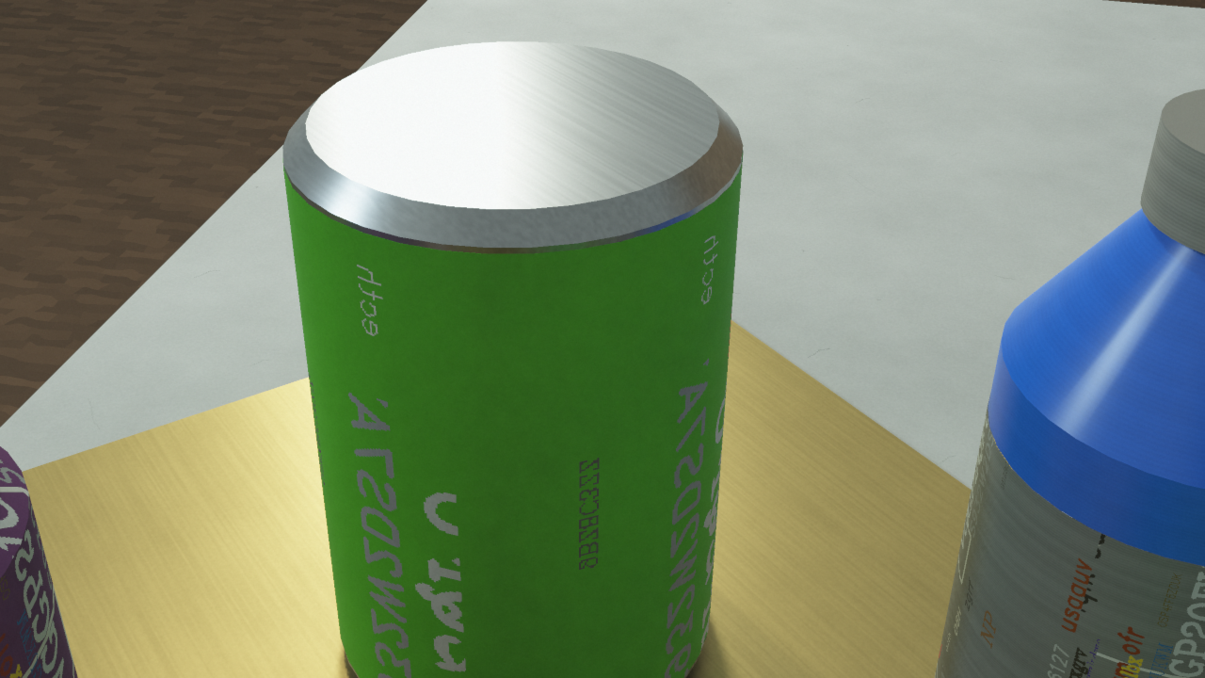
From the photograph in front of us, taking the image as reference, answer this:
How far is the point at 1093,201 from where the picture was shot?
45.1 cm

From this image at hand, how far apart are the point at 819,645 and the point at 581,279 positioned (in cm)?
11.4

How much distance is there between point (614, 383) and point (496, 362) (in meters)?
0.02

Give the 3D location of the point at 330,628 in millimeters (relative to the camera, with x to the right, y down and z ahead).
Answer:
(-55, 58, 281)

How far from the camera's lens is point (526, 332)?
20.4 cm

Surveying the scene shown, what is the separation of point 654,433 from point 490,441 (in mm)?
27

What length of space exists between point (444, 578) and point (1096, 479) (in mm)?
104

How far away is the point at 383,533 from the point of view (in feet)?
0.76

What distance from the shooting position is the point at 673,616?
251 millimetres

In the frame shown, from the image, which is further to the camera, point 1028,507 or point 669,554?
point 669,554

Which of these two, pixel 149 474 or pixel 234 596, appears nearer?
pixel 234 596

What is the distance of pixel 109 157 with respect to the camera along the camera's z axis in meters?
2.17

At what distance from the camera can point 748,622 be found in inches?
11.18

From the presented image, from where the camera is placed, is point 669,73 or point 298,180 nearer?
point 298,180

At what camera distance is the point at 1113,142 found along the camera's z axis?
490mm

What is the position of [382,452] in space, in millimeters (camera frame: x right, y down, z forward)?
(-35, 18, 222)

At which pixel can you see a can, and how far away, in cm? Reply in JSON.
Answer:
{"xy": [518, 357], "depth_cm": 20.6}

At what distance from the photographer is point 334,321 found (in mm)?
216
